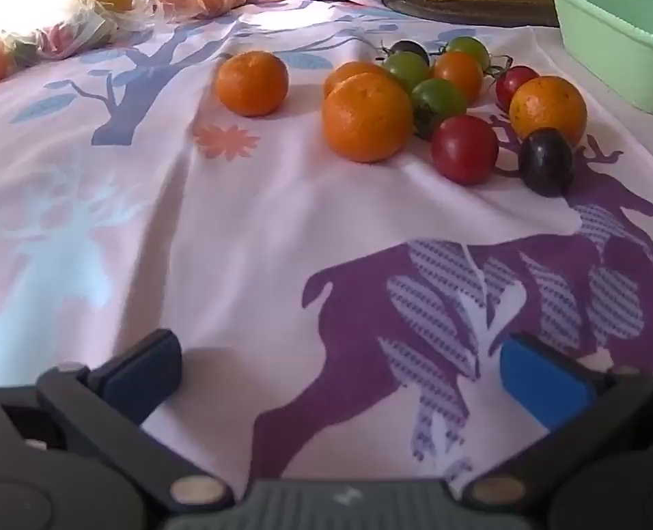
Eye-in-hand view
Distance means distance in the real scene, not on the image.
distance from the spot at (412,345) to the spot at (576,35) is roughly 297 mm
Of the spot at (576,35) and the spot at (237,214), the shallower in depth is the spot at (237,214).
Measured from the camera, the spot at (102,67) is 324 mm away.
The spot at (203,72) lies at a distance from the spot at (237,214) of about 134 mm.
The estimated depth of the spot at (417,451) from the camera is 132 mm.
The difference in camera distance, the spot at (203,72) minus the spot at (264,519), is 229 mm.
